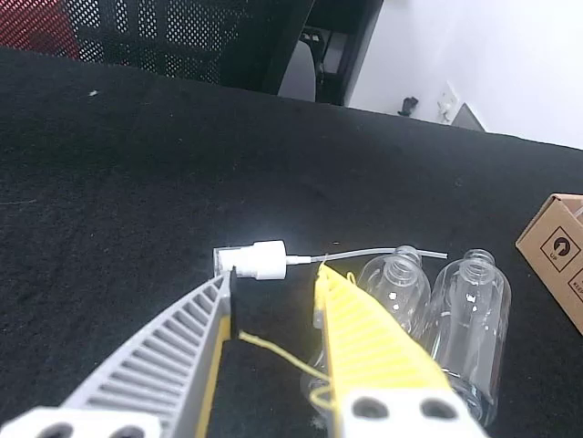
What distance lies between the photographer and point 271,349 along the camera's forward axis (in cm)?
22.4

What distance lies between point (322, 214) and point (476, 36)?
1.695 metres

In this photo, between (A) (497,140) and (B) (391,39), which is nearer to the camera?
(A) (497,140)

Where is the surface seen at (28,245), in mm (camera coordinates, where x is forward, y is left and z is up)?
(240, 146, -18)

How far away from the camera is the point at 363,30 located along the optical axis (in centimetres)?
199.0

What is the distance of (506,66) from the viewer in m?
1.434

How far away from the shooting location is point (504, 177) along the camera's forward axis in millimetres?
409

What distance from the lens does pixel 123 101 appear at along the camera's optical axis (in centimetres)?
36.4

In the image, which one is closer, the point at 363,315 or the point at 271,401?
the point at 363,315

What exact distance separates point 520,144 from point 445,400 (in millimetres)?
468

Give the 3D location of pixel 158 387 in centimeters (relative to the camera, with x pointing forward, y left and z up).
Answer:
(8.1, 2.4, -3.4)

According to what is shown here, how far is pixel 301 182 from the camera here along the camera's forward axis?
33.6 cm

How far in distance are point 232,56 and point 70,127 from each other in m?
0.240

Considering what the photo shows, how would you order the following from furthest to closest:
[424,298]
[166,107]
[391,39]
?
[391,39] > [166,107] > [424,298]

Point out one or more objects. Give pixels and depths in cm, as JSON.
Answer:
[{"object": "bottles", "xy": [424, 294], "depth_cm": 22.8}, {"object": "box", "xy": [557, 251], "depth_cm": 30.2}]

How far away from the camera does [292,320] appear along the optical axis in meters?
0.240

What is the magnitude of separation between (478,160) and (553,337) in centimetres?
20.3

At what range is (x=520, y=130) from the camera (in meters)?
1.307
